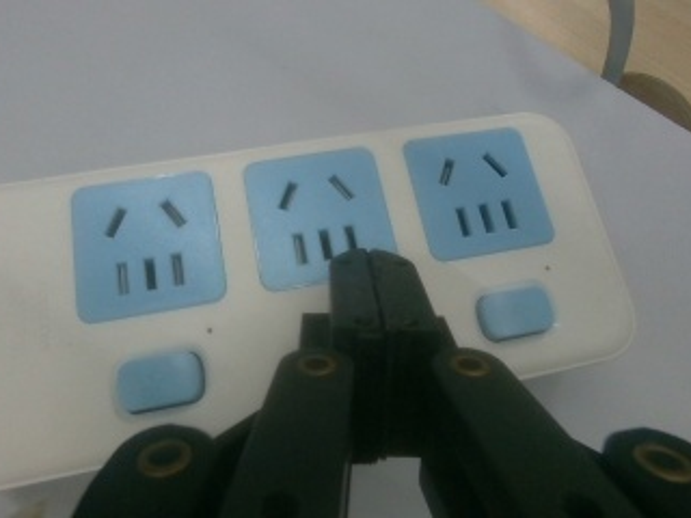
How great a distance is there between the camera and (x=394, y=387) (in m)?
0.079

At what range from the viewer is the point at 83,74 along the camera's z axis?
0.504 ft

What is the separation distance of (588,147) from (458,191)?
7.5 cm

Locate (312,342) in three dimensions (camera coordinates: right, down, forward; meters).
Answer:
(-0.006, 0.015, 0.083)

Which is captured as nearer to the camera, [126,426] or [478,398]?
[478,398]

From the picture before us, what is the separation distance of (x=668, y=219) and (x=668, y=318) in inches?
1.37

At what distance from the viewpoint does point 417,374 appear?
7.8cm

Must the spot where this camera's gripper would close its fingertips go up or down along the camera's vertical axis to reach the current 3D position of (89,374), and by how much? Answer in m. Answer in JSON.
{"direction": "down", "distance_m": 0.019}

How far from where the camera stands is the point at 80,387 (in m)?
0.099

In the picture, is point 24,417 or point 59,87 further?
point 59,87

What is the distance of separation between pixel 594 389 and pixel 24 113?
0.653 feet

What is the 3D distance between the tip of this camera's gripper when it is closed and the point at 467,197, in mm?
37

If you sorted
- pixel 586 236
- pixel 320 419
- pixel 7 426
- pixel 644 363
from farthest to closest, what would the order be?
pixel 644 363 > pixel 586 236 > pixel 7 426 > pixel 320 419

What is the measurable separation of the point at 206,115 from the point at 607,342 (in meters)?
0.135

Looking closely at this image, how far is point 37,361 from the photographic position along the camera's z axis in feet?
0.325

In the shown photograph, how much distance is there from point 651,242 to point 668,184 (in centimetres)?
2.4

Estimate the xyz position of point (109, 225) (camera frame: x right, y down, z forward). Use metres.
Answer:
(-0.056, -0.008, 0.109)

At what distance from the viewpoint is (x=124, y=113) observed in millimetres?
151

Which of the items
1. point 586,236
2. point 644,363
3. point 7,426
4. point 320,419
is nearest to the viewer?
point 320,419

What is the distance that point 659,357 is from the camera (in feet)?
0.488

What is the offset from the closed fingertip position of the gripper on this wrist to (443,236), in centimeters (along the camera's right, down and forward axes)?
(2.0, -1.2, 0.6)

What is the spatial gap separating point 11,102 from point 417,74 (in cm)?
13.7

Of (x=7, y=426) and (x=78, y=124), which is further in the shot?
(x=78, y=124)

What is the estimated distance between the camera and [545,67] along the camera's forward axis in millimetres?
176

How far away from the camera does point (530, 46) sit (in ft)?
0.583

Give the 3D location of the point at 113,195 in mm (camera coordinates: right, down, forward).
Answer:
(-56, -15, 111)

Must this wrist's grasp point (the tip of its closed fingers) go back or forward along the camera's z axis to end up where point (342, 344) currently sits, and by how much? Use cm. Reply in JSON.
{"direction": "back", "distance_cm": 3.6}
